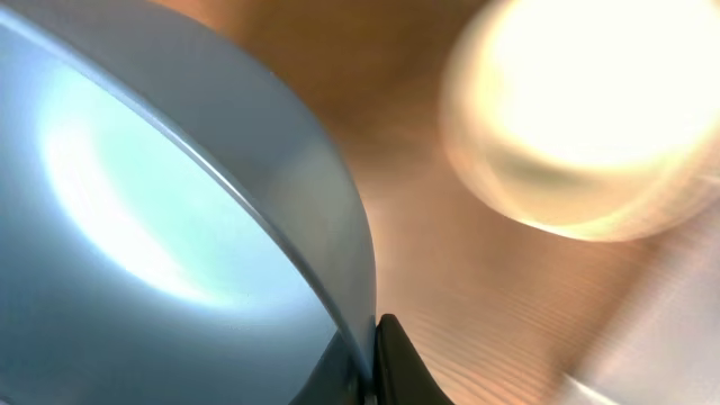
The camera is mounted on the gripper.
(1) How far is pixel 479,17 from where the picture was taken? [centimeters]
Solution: around 31.1 cm
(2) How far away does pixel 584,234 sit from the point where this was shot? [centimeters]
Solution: around 31.8 cm
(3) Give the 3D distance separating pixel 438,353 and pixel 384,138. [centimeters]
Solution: around 20.6 cm
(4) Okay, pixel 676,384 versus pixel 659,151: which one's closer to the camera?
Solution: pixel 659,151
